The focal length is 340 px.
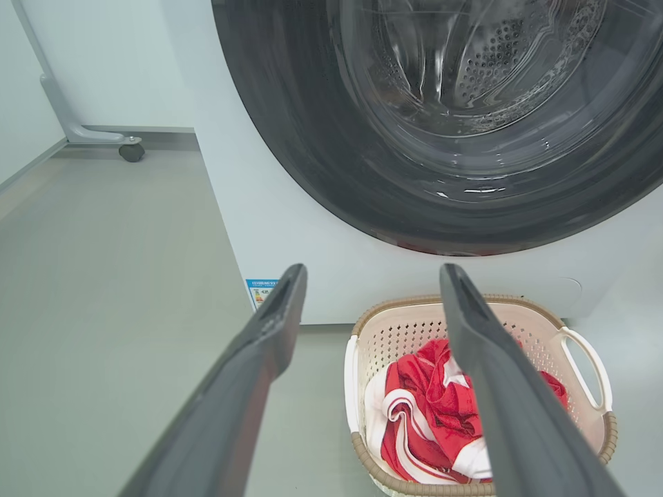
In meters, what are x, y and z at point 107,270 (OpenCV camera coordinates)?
(-0.459, 0.047, 0.743)

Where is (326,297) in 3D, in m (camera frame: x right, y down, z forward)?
(-0.006, 0.077, 0.542)

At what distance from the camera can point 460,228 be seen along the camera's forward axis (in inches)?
15.81

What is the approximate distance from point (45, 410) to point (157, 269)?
1.001 feet

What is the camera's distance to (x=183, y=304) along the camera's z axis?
26.55 inches

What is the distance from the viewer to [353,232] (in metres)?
0.449

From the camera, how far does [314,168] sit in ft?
1.226

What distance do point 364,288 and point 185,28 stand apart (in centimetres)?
37.7

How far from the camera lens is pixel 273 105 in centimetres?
33.7

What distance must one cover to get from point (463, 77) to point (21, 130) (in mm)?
1083

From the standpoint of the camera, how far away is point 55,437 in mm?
488

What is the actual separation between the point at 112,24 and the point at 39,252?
1.982 feet

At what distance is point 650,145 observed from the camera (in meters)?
0.326

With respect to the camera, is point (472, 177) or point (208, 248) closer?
point (472, 177)

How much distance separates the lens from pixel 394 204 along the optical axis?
1.292 feet

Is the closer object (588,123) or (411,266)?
(588,123)

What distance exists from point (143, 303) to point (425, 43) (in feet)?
2.106

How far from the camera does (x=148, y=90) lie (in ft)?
3.373

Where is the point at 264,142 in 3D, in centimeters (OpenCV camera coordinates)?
(-6.7, -10.8, 36.0)

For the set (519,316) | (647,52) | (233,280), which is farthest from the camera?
(233,280)

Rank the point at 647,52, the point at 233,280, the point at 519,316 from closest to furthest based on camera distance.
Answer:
the point at 647,52
the point at 519,316
the point at 233,280

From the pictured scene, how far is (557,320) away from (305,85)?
1.402 ft
